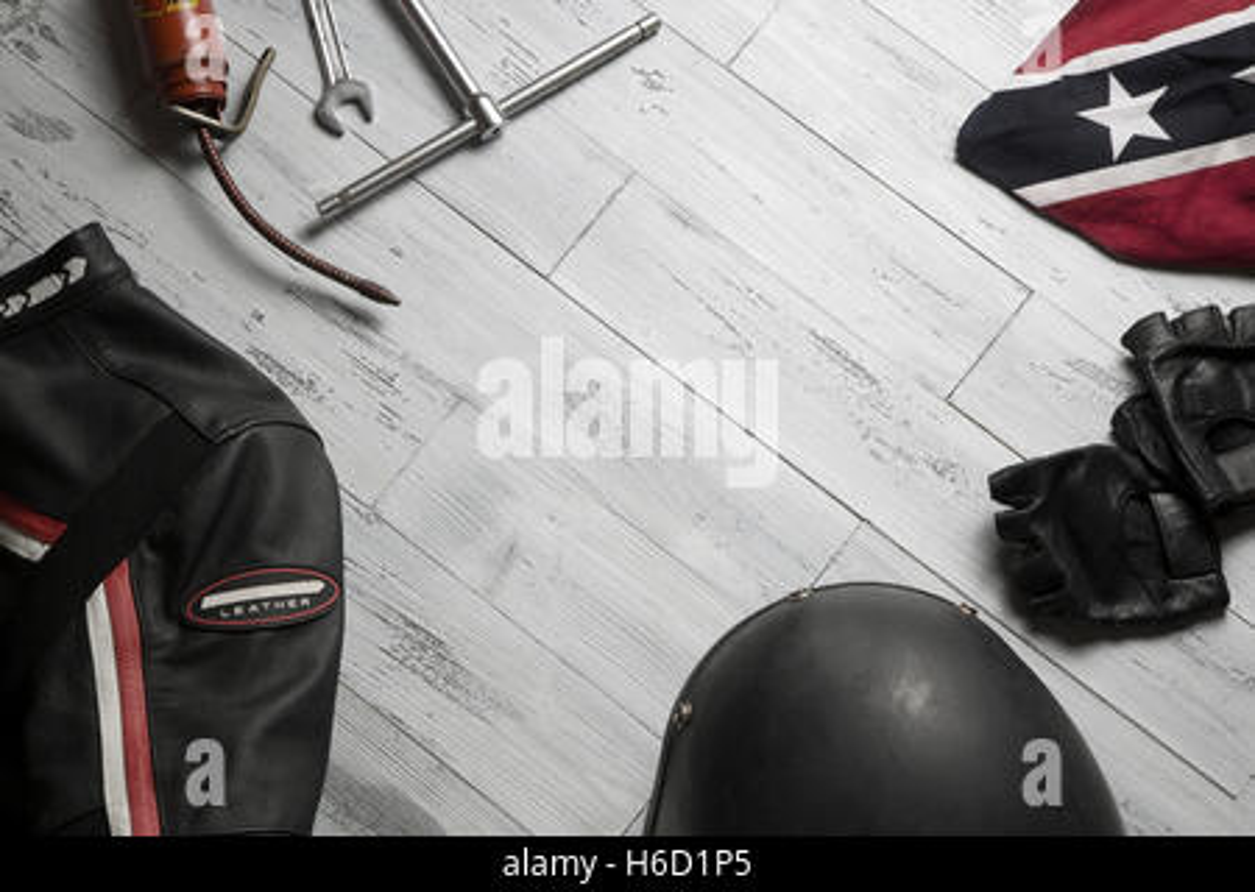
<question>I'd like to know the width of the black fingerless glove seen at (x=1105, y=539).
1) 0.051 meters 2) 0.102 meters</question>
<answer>2) 0.102 meters</answer>
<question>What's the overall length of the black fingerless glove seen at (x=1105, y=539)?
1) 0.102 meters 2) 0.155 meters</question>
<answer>2) 0.155 meters</answer>
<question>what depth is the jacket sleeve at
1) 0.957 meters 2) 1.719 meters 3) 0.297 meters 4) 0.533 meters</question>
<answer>1) 0.957 meters</answer>
